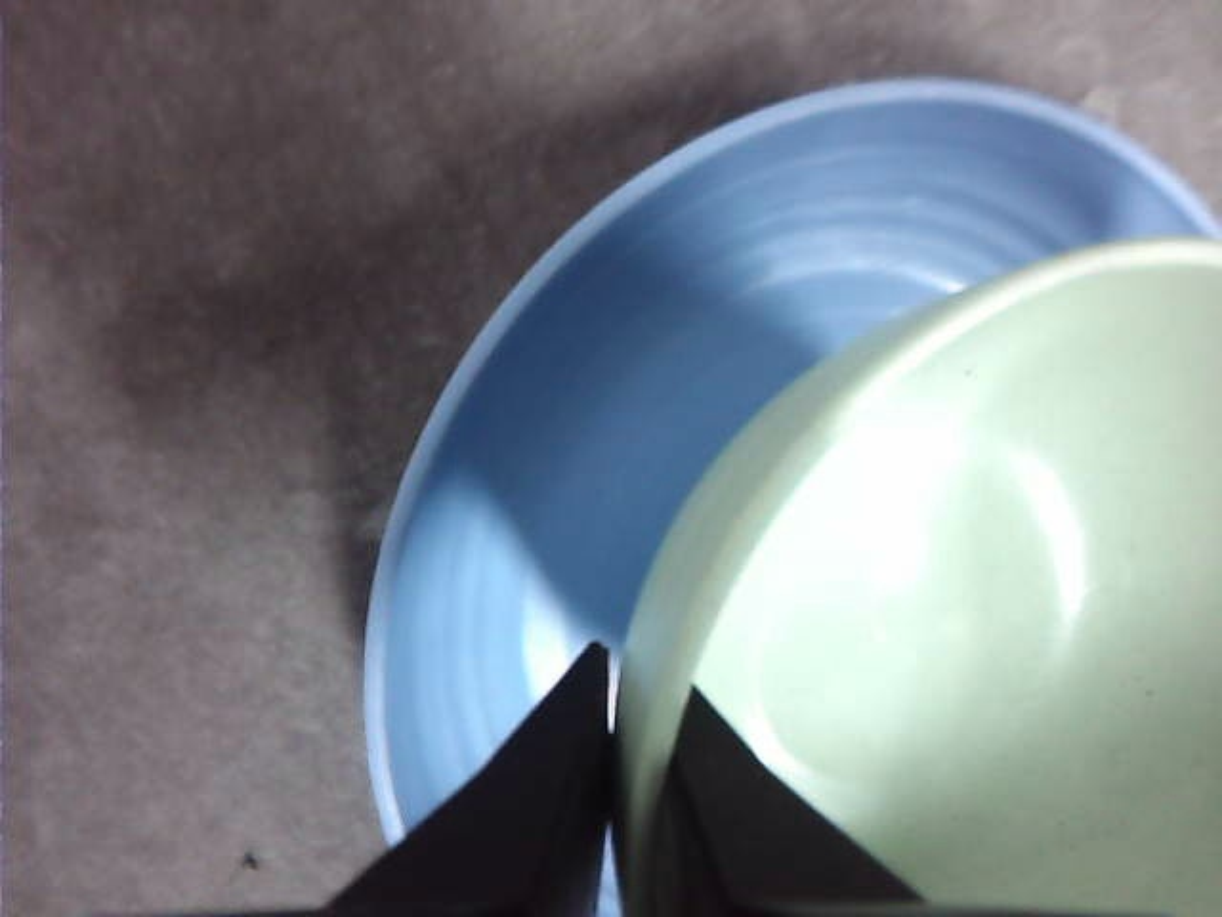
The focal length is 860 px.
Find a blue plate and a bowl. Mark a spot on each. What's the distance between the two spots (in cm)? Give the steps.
Blue plate: pixel (850, 205), depth: about 16.3 cm
Bowl: pixel (940, 581), depth: about 16.8 cm
Gap in the image plane: about 7.4 cm
Depth gap = 16.8 - 16.3 = 0.5 cm
Distance = sqrt(gap in the image plane^2 + depth gap^2) = sqrt(7.4^2 + 0.5^2) = 7.4 cm
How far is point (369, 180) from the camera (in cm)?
14.8
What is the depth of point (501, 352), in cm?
13.8
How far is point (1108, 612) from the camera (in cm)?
16.8
